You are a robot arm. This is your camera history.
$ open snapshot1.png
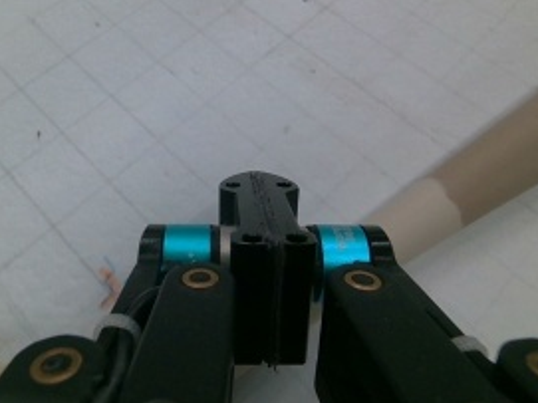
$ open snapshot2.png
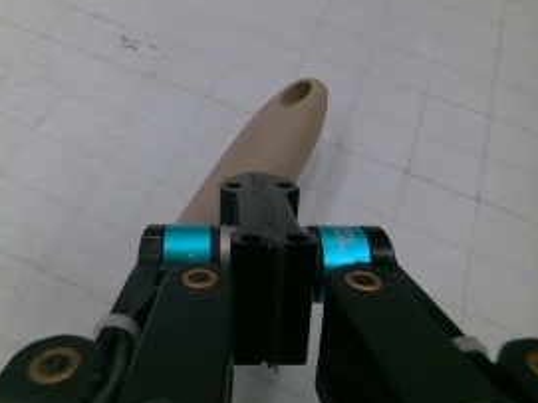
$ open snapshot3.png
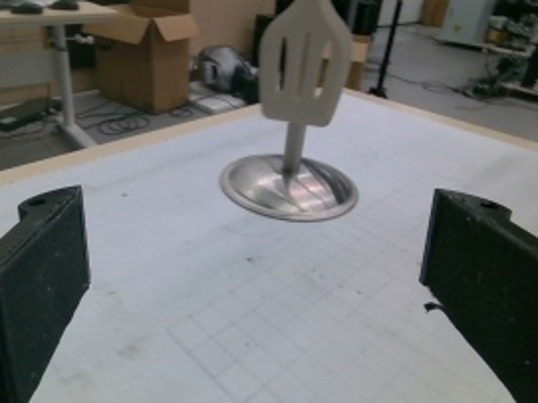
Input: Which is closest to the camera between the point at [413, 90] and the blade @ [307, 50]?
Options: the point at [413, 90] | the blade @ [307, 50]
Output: the blade @ [307, 50]
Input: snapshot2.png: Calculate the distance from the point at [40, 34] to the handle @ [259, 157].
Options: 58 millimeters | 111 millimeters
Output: 111 millimeters
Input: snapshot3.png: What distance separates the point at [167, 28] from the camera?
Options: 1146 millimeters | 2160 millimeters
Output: 2160 millimeters
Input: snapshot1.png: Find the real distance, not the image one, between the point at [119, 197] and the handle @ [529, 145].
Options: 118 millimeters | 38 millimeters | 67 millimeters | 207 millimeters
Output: 118 millimeters
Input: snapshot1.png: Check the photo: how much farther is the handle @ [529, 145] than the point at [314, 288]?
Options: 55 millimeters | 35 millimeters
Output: 55 millimeters
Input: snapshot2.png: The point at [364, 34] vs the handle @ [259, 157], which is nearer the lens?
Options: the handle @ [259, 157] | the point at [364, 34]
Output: the handle @ [259, 157]
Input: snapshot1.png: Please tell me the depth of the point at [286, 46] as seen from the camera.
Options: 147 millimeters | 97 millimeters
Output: 147 millimeters
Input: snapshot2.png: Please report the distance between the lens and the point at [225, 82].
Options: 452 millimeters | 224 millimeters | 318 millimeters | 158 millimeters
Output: 158 millimeters
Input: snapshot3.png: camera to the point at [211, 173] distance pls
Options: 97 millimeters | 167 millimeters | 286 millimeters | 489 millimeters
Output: 489 millimeters
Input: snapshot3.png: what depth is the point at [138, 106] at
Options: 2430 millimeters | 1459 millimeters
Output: 2430 millimeters
